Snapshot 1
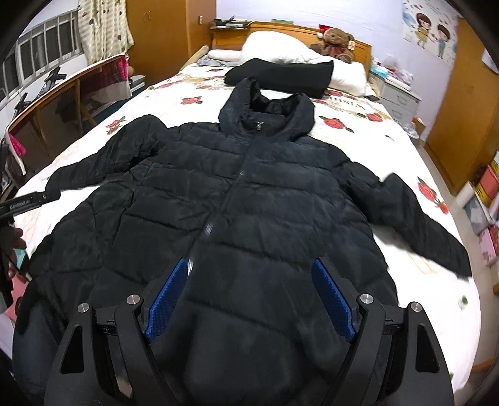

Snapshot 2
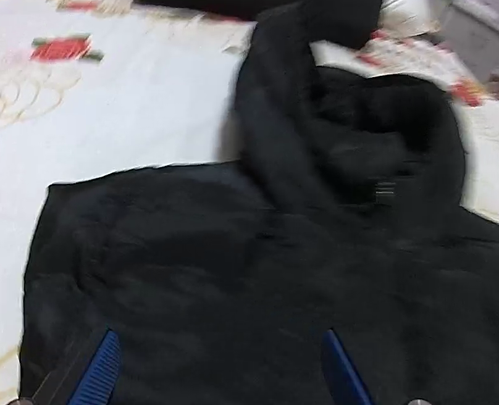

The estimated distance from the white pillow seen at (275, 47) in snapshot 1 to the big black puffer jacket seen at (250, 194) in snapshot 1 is 117.3cm.
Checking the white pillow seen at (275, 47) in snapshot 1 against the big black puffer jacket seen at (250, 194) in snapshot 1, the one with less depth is the big black puffer jacket.
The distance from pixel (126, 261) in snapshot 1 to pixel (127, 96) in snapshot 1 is 119.7cm.
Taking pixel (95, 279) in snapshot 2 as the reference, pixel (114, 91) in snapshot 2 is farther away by 23.7cm.
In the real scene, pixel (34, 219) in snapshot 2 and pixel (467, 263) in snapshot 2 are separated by 35.7cm, point to point.
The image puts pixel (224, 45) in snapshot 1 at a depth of 127.4cm.
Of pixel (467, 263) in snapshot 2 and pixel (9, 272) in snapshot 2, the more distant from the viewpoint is pixel (467, 263) in snapshot 2.
